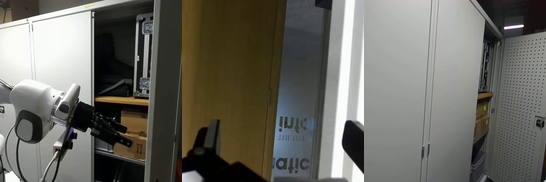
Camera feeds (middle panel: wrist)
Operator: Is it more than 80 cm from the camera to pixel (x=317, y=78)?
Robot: Yes.
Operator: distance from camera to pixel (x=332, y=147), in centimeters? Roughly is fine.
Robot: Roughly 24 cm.
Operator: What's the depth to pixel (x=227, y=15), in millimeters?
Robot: About 1286 mm from the camera.
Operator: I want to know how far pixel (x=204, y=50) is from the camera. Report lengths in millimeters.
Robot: I'd estimate 1217 mm.
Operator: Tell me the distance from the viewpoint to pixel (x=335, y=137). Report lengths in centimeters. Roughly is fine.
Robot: The depth is 24 cm.
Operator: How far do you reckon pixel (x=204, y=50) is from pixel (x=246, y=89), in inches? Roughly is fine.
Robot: Straight line: 13 in.
